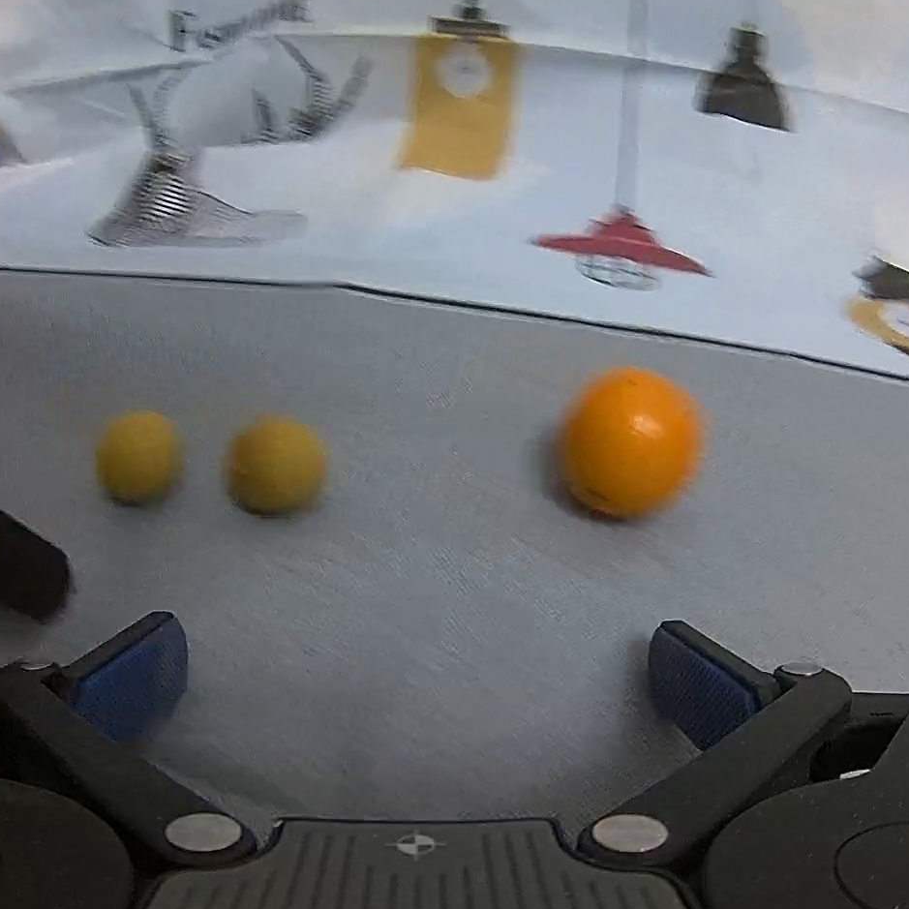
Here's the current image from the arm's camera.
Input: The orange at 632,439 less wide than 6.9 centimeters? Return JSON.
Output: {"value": true}
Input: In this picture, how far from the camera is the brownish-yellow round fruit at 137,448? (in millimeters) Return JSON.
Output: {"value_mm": 197}
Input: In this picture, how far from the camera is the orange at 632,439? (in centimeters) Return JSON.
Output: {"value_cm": 17.6}
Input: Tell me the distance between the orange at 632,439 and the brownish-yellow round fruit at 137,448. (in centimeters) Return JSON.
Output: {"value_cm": 13.6}
